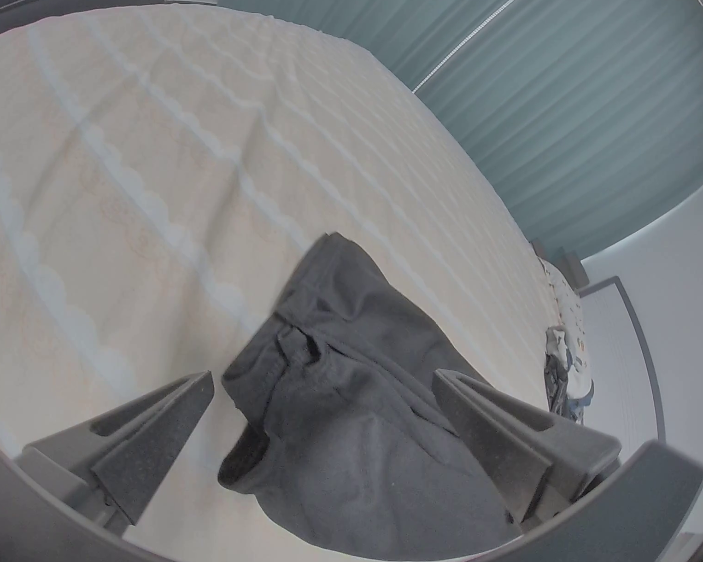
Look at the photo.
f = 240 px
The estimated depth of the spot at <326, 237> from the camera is 0.198 meters.
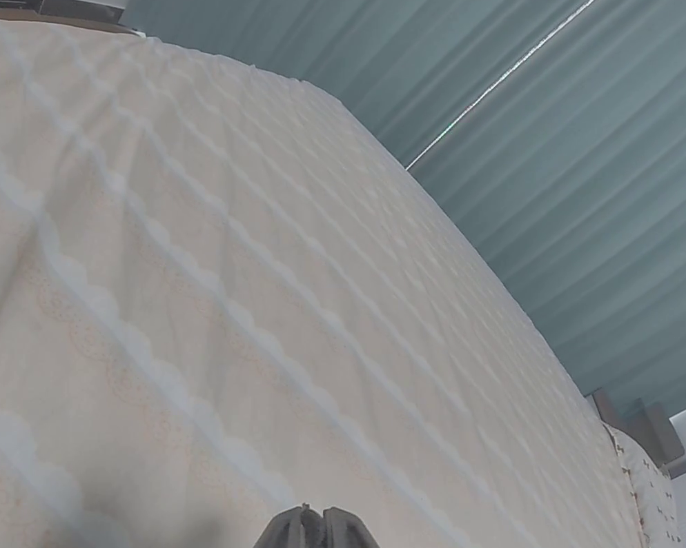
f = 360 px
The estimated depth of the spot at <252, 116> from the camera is 0.505 meters.
